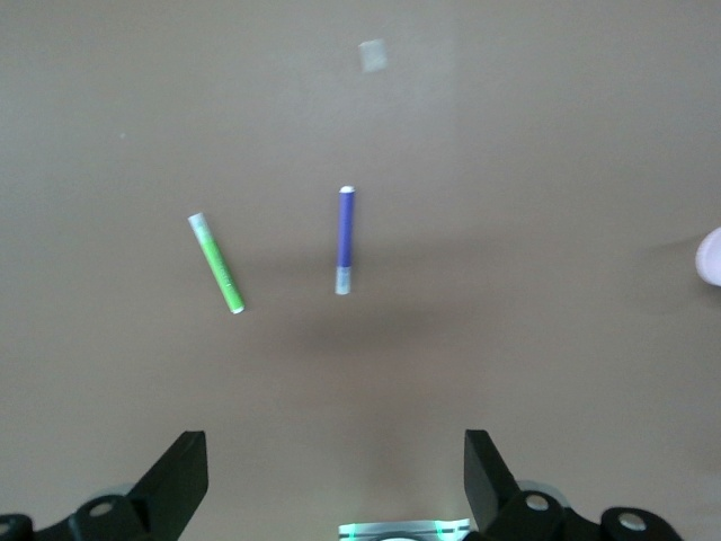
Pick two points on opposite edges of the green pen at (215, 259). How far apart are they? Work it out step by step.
Physical size ≈ 12.9 cm
Opposite edges: (195, 216), (239, 312)
Apparent size = √((239 − 195)² + (312 − 216)²) = 106 px
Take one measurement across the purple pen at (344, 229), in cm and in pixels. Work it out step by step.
Physical size ≈ 13.4 cm
Opposite edges: (342, 294), (347, 186)
Apparent size = √((347 − 342)² + (294 − 186)²) = 108 px
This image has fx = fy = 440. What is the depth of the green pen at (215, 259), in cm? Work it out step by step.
Distance = focal length × physical size ÷ apparent size = 440 × 12.9 ÷ 106 = 53.5 cm
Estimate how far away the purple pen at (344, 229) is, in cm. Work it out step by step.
Distance = focal length × physical size ÷ apparent size = 440 × 13.4 ÷ 108 = 54.6 cm
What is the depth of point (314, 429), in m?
0.613
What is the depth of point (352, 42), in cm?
46.7
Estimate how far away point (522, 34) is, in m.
0.465
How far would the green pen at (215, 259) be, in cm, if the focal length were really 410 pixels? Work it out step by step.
Distance = focal length × physical size ÷ apparent size = 410 × 12.9 ÷ 106 = 49.9 cm
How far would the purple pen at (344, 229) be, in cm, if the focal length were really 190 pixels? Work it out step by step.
Distance = focal length × physical size ÷ apparent size = 190 × 13.4 ÷ 108 = 23.6 cm
